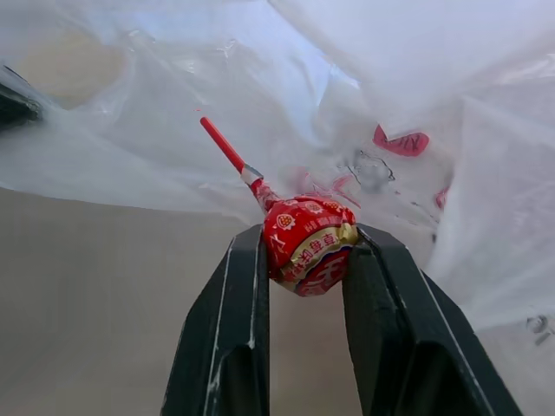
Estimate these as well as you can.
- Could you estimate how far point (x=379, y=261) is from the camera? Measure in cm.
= 7.3
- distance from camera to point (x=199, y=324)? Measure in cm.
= 6.3
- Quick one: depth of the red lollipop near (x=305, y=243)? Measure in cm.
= 8.0
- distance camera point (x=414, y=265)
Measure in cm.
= 7.1
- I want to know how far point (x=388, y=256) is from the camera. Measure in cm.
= 7.2
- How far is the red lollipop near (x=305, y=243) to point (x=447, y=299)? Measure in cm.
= 3.1
